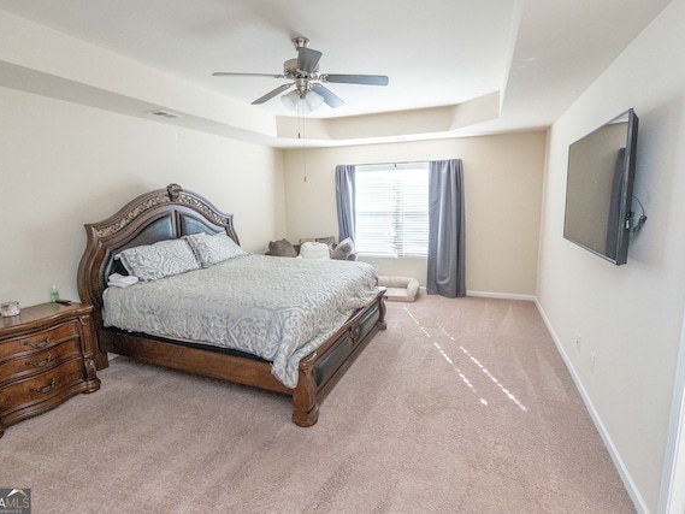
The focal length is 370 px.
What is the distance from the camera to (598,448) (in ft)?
7.25

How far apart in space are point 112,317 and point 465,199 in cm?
462

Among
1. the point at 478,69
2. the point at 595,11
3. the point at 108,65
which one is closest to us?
the point at 595,11

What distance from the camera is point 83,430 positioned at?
2.45 meters

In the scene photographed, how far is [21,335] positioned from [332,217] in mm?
4416

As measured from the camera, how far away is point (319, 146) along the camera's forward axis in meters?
5.93

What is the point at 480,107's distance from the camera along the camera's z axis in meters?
4.34

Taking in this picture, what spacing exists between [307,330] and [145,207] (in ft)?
7.59

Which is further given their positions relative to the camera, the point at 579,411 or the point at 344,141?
the point at 344,141

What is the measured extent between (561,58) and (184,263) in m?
3.58

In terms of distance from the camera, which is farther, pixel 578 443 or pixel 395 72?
pixel 395 72

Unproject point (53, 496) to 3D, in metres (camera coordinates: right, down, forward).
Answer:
(-1.50, 1.24, 1.90)

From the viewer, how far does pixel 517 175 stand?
5126mm

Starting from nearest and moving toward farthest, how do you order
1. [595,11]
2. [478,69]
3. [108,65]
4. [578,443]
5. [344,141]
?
1. [595,11]
2. [578,443]
3. [108,65]
4. [478,69]
5. [344,141]

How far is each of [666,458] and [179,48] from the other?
3.83m

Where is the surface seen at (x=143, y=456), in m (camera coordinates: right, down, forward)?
(-1.19, 1.20, 2.19)

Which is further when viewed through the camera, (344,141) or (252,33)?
(344,141)

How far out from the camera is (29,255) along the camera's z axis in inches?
116

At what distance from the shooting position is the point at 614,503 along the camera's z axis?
182 cm

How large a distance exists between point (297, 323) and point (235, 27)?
2.09 meters

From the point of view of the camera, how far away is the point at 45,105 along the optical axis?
2.99 meters

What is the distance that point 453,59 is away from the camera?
3.16 metres

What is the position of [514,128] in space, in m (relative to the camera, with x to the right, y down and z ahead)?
(2.17, -1.63, 4.66)
